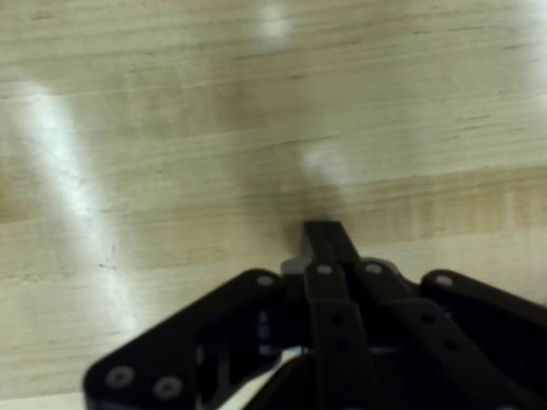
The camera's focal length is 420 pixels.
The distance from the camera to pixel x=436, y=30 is 6.2 in.
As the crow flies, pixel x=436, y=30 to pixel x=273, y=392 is 5.5 in.
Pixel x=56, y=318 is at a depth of 6.8 in.
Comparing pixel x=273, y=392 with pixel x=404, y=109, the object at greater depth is pixel x=404, y=109.
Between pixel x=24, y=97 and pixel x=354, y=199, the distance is 5.2 in.
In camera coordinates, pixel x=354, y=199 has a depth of 6.7 in.
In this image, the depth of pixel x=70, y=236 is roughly 6.5 in.
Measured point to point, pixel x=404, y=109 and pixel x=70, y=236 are 5.6 in apart.
